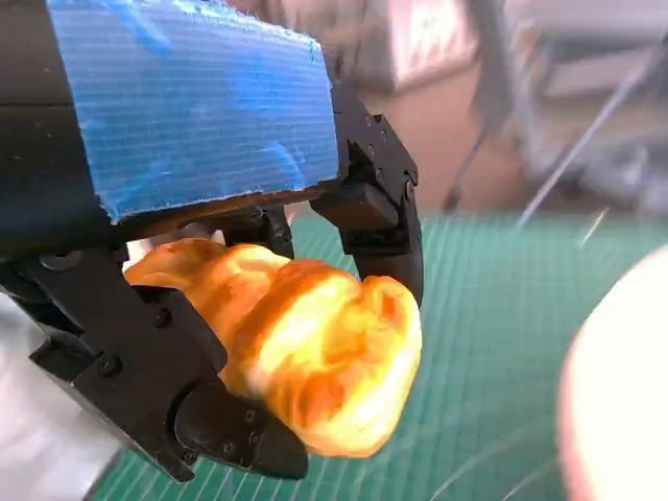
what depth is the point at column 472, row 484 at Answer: Somewhere near 19.1 centimeters.
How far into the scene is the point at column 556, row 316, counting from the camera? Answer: The point at column 556, row 316 sits about 26.1 centimeters away.
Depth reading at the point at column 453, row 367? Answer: 24.4 centimeters, roughly.
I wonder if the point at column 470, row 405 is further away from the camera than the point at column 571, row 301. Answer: No.
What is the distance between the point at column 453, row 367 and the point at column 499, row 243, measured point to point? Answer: My estimate is 13.1 centimeters.
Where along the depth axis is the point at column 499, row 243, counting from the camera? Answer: Roughly 33.0 centimeters.
